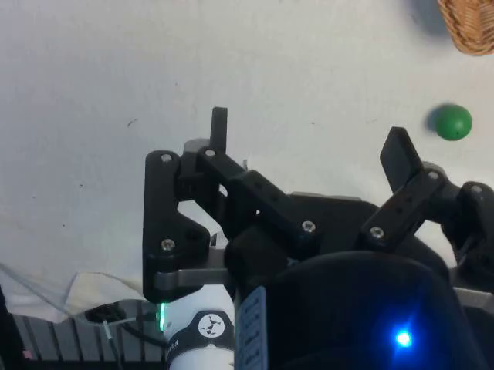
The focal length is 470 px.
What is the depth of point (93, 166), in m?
0.625
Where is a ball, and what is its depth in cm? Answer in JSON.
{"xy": [451, 122], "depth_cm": 56.4}
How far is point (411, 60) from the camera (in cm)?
54.3
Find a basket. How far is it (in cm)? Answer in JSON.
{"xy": [470, 26], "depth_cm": 47.0}
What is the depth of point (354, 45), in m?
0.528
